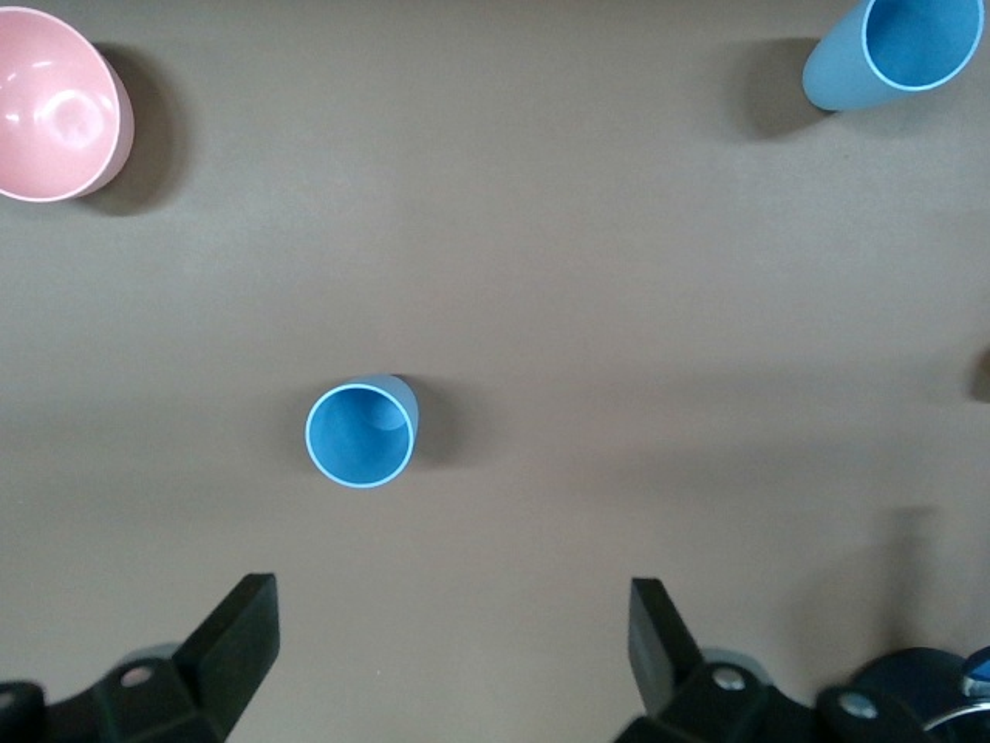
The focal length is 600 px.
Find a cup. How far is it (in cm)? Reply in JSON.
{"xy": [362, 424], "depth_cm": 51.4}
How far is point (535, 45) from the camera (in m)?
0.485
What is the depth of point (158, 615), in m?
0.578
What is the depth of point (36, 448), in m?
0.546
